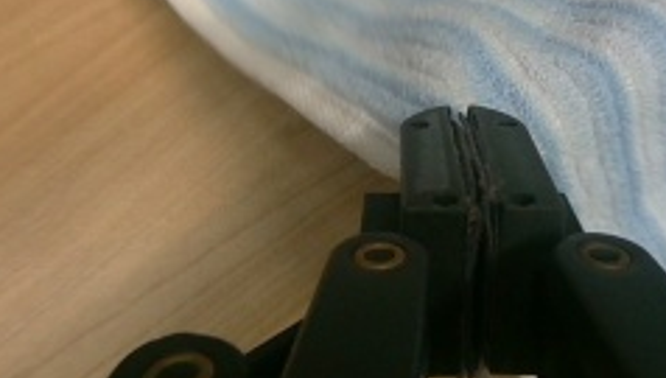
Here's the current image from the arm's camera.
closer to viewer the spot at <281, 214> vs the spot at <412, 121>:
spot at <412, 121>
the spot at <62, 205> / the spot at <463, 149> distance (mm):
108
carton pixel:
carton not found
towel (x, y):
<650, 15>
